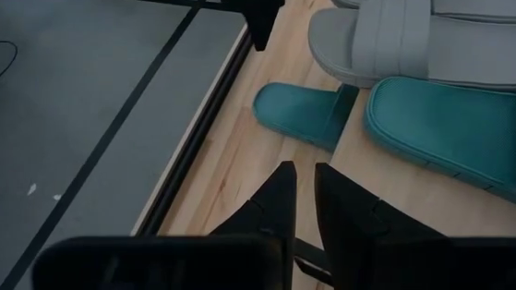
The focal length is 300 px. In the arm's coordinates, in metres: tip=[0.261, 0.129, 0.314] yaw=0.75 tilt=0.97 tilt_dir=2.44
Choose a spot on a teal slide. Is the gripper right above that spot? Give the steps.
Teal slide: pixel (489, 137)
Going straight down, the gripper lands at: (324, 261)
Error right in the image ≈ 0.153 m
Error up in the image ≈ 0.094 m
Image right, in the arm's axes = (cos(yaw), sin(yaw)) = (cos(0.75), sin(0.75)) = (0.732, 0.682)
Image up, in the arm's axes = (-sin(yaw), cos(yaw)) = (-0.682, 0.732)
Move = error right × image right + error up × image up = 0.153 × (0.732, 0.682) + 0.094 × (-0.682, 0.732) = (0.048, 0.173) m
Goal = tip + move = (0.261, 0.129) + (0.048, 0.173) = (0.309, 0.302) m
Distance to move = √(0.048² + 0.173²) = 0.180 m
Lined up (within 0.02 m)? 0.180 ≥ 0.02, so no
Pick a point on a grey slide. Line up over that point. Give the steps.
Grey slide: pixel (382, 41)
Going straight down, the gripper lands at: (324, 261)
Error right in the image ≈ 0.077 m
Error up in the image ≈ 0.194 m
Image right, in the arm's axes = (cos(yaw), sin(yaw)) = (cos(0.75), sin(0.75)) = (0.732, 0.682)
Image up, in the arm's axes = (-sin(yaw), cos(yaw)) = (-0.682, 0.732)
Move = error right × image right + error up × image up = 0.077 × (0.732, 0.682) + 0.194 × (-0.682, 0.732) = (-0.076, 0.195) m
Goal = tip + move = (0.261, 0.129) + (-0.076, 0.195) = (0.185, 0.324) m
Distance to move = √((-0.076)² + 0.195²) = 0.209 m
Already lined up (within 0.02 m)? 0.209 ≥ 0.02, so no
